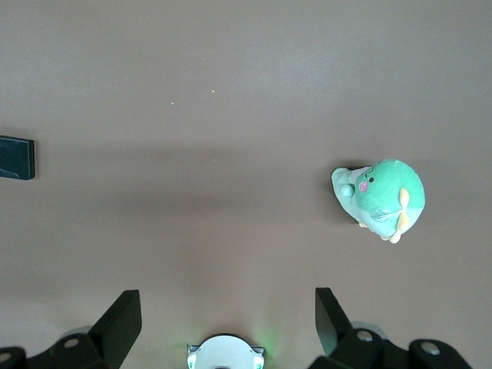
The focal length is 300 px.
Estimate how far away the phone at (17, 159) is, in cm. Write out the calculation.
Real size ≈ 8.4 cm
Edges: (17, 137), (17, 178)
Apparent size = 178 - 137 = 41 px
Depth = focal length × real size / apparent size = 300 × 8.4 / 41 = 61.5 cm
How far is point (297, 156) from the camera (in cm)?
60.5
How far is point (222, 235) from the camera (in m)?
0.652
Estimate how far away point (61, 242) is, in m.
0.661
